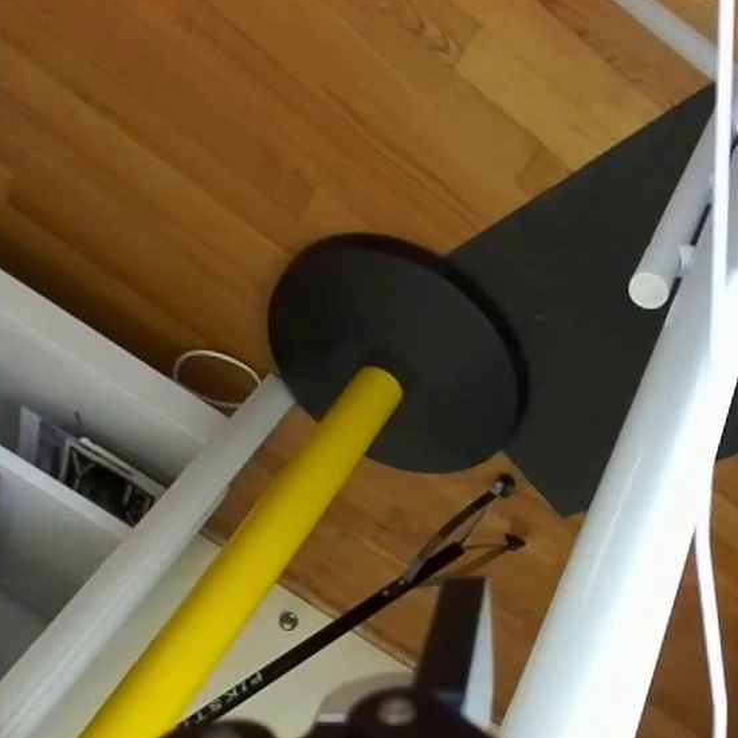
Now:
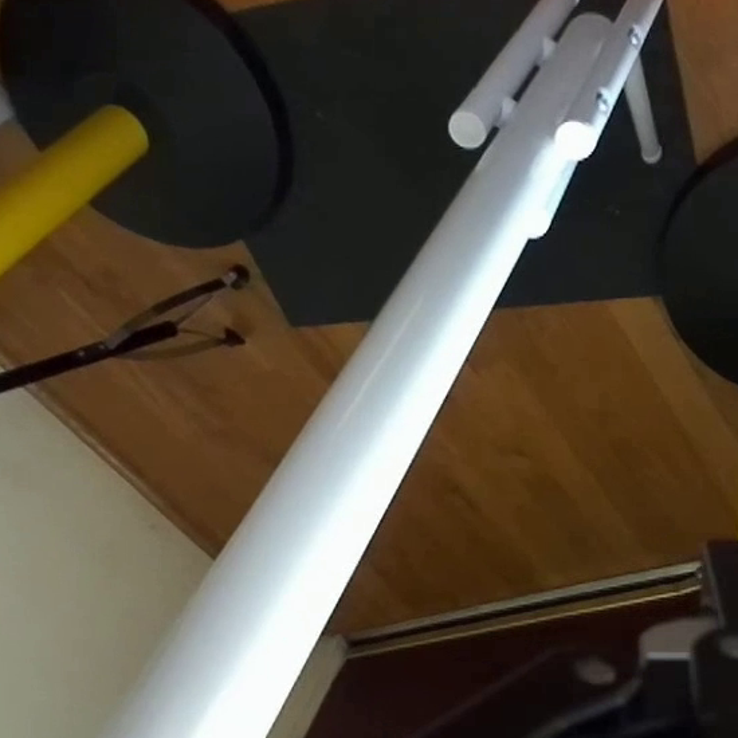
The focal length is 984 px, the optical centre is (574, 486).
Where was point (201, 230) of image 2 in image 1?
[463, 451]
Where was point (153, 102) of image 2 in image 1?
[398, 354]
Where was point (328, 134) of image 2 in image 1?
[551, 332]
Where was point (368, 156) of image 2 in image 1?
[592, 339]
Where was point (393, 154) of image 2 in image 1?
[614, 331]
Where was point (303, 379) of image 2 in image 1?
hidden
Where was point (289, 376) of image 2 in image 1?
hidden
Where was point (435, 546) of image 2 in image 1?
out of view
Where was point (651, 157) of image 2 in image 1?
out of view
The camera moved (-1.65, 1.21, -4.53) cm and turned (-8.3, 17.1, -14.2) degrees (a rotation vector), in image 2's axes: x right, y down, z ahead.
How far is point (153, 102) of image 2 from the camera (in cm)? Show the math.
In image 1: (398, 354)
Lens distortion: small
Without the rotation = (398, 354) rotated by (8.3, -17.1, 14.2) degrees = (122, 99)
Disparity in x = 122 − 153 = -31 px
Pixels from centre = 122 − 574 = -452 px
Depth = (focal length × move right − pixels from centre × move ahead) ÷ disparity = (984 × (-1.65) − (-452) × (-4.53)) ÷ (-31) = (-1623.6 − 2047.56) ÷ (-31) = -3671.16 ÷ (-31) = 118.4 cm
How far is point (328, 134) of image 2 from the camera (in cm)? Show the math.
In image 1: (551, 332)
Lens distortion: small
Without the rotation = (551, 332) rotated by (8.3, -17.1, 14.2) degrees = (304, 131)
Disparity in x = 304 − 328 = -24 px
Pixels from centre = 304 − 574 = -270 px
Depth = (focal length × move right − pixels from centre × move ahead) ÷ disparity = (984 × (-1.65) − (-270) × (-4.53)) ÷ (-24) = (-1623.6 − 1223.1) ÷ (-24) = -2846.7 ÷ (-24) = 118.6 cm
